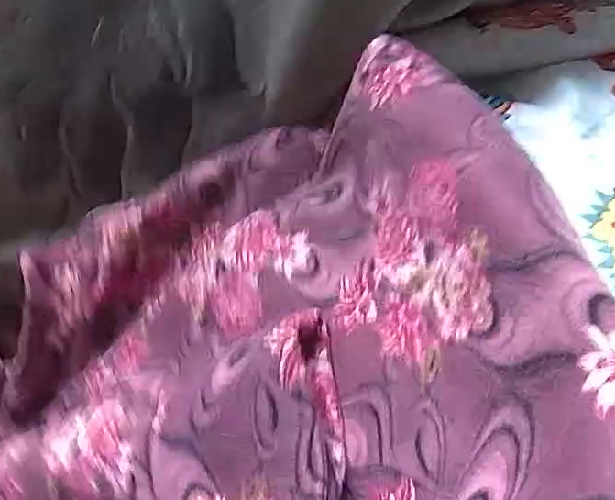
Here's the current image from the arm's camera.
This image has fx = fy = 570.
Estimate the real-world distance between the point at (441, 150) and the point at (552, 462).
8.1 cm
I want to know how far the point at (552, 462) is from the camera.
8.0 cm
If I drew a straight line from the point at (312, 177) to the point at (76, 224), how long would it be?
14.6 cm
Estimate how far from the lens the point at (402, 193) is.
14.4 cm
